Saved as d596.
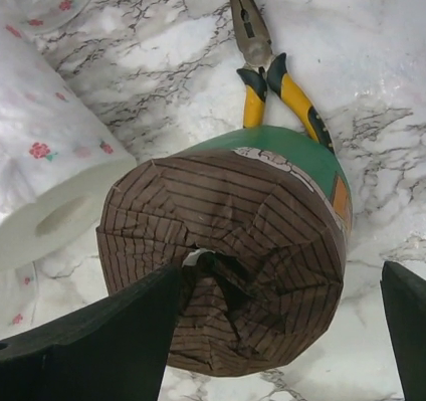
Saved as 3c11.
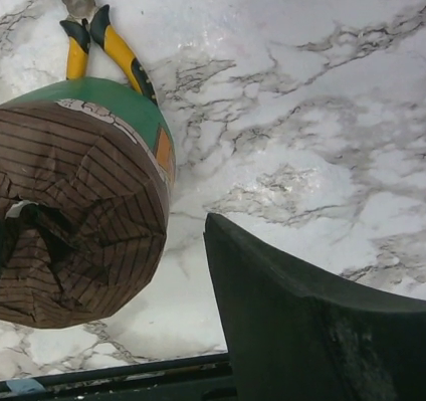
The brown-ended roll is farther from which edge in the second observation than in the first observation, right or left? right
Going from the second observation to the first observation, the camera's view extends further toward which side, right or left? left
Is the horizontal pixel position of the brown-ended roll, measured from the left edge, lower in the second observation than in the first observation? yes
